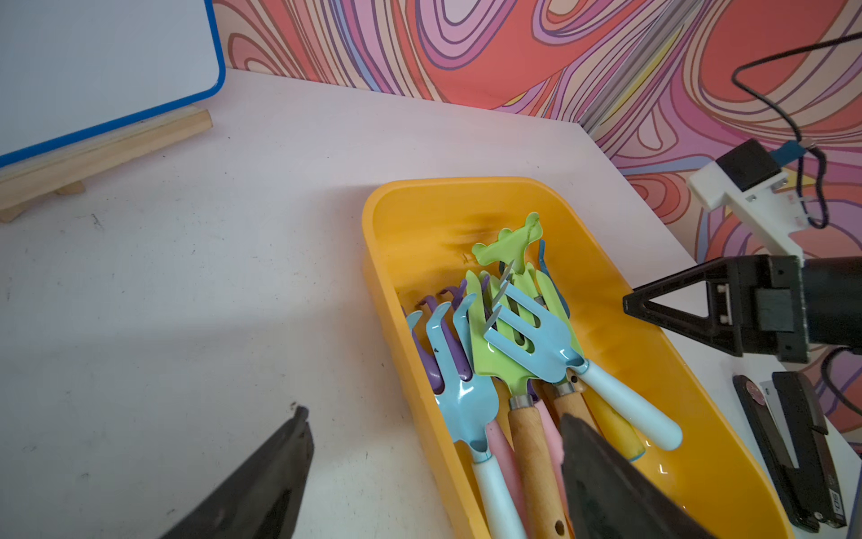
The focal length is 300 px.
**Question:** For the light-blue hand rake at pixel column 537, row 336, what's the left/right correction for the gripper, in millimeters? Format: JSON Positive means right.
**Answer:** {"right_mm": 91}

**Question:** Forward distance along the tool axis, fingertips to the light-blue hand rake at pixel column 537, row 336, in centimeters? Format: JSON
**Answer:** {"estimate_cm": 14.5}

